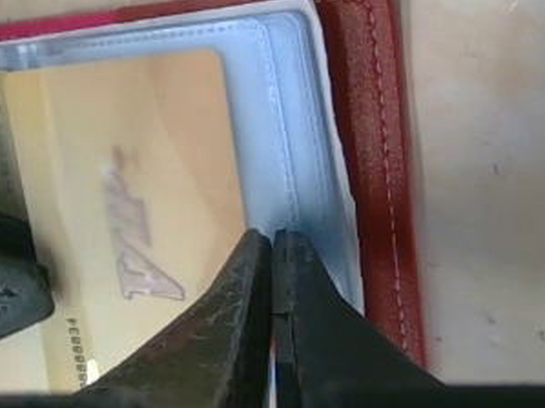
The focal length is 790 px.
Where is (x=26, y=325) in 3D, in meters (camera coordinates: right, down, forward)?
(-0.053, 0.026, 0.176)

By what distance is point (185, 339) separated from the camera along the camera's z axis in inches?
3.71

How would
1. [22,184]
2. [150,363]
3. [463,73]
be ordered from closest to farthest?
[150,363] < [463,73] < [22,184]

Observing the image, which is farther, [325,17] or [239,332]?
[325,17]

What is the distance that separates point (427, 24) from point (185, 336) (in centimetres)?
7.4

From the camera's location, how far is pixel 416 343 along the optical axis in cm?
15.3

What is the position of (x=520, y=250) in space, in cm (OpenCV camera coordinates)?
(4.4, 0.8, 13.9)

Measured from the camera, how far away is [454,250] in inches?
5.73

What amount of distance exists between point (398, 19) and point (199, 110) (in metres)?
0.042

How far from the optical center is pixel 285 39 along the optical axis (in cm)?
14.2

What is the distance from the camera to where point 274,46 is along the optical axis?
143 millimetres

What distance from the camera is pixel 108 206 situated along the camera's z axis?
0.564 feet

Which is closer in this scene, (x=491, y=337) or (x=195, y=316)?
(x=195, y=316)

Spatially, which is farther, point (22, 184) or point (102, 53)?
point (22, 184)

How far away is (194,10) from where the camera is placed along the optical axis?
16.0 centimetres

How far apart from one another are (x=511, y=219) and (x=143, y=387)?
3.25 inches

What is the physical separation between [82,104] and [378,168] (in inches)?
2.59

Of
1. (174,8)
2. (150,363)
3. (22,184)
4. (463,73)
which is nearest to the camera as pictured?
(150,363)

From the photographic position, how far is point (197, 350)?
9.0cm

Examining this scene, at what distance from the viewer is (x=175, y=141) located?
15.9cm

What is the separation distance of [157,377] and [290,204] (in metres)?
0.073

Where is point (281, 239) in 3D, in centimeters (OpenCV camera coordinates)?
(0.2, 0.6, 13.9)
